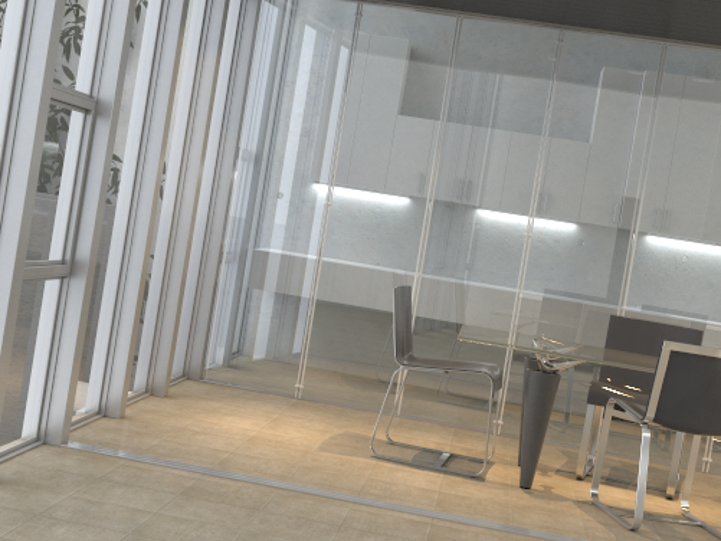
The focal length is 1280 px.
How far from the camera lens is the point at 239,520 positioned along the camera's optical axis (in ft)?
16.8

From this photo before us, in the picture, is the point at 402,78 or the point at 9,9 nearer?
the point at 9,9

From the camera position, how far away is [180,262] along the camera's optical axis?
25.2 feet

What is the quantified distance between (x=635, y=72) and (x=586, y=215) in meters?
0.97

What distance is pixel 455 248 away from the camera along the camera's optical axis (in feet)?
27.7

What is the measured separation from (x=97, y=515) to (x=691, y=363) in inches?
114

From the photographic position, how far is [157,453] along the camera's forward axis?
6088 millimetres

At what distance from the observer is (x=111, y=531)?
4.63 meters

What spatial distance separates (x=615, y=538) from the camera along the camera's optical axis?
592 cm

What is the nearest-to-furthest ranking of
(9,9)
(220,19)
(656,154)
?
(9,9)
(220,19)
(656,154)

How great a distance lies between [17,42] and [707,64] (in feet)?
16.0

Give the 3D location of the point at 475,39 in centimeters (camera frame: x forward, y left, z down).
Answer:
(839, -76, -152)

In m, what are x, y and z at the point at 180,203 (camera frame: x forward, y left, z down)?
(7.67, 1.09, -0.40)

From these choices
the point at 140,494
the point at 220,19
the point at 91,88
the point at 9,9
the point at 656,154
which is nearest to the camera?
the point at 9,9

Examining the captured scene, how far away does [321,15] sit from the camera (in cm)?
847

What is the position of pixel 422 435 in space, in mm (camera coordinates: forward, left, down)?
(7910, -379, 1013)

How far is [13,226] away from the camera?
494 centimetres

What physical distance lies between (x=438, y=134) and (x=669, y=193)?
154 centimetres

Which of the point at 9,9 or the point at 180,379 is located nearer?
the point at 9,9

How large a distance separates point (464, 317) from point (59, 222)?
11.3 ft

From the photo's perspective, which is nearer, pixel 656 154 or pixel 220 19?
pixel 220 19

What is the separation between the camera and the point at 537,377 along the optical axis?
666 centimetres

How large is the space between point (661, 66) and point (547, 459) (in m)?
2.63
